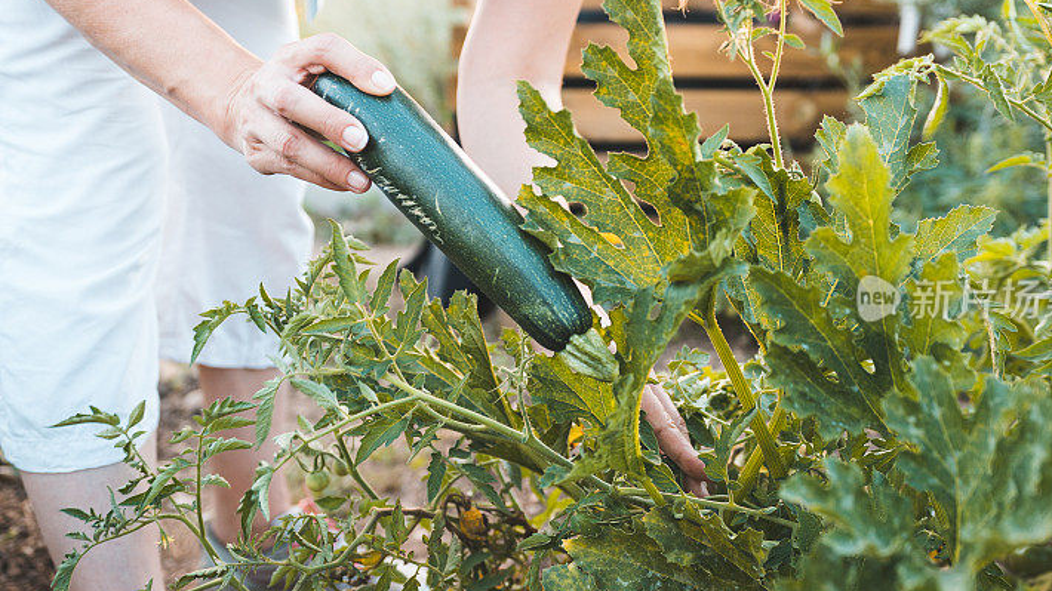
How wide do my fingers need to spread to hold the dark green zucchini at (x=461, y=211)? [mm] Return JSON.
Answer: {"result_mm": 55}
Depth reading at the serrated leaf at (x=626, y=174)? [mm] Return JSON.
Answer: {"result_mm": 784}
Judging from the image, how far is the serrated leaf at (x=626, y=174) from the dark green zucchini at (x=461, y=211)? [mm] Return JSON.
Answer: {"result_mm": 137}
